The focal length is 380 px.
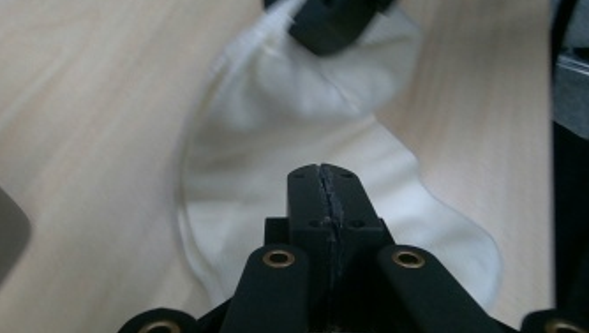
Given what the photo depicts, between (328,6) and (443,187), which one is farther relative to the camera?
(443,187)

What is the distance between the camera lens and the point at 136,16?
195 millimetres

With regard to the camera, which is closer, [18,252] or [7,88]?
[18,252]

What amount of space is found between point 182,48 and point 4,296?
4.99 inches

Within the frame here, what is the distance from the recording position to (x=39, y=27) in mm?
185

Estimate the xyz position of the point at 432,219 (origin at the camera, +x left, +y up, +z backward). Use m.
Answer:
(-0.051, -0.020, -0.142)

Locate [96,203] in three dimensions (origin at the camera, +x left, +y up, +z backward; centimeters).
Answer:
(7.5, -1.4, -14.2)

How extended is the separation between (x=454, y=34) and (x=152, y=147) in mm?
170

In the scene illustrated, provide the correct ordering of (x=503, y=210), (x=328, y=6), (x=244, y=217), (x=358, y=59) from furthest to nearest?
1. (x=503, y=210)
2. (x=244, y=217)
3. (x=358, y=59)
4. (x=328, y=6)

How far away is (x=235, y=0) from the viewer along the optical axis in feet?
0.687

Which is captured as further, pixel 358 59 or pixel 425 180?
pixel 425 180

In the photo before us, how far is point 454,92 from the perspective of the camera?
7.52 inches

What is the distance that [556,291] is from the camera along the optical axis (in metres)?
0.219

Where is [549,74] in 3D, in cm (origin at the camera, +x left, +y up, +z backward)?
(-13.5, 4.9, -20.5)

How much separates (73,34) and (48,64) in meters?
0.021

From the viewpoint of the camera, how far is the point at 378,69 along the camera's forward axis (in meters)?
0.122

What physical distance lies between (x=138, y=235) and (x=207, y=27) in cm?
11.4

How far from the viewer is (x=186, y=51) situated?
0.186 metres

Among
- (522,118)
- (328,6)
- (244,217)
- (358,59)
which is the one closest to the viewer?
(328,6)

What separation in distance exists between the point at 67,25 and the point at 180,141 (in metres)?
0.092

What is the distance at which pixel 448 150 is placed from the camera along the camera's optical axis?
173 mm

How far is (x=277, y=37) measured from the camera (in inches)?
3.84

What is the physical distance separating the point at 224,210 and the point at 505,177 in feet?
0.399
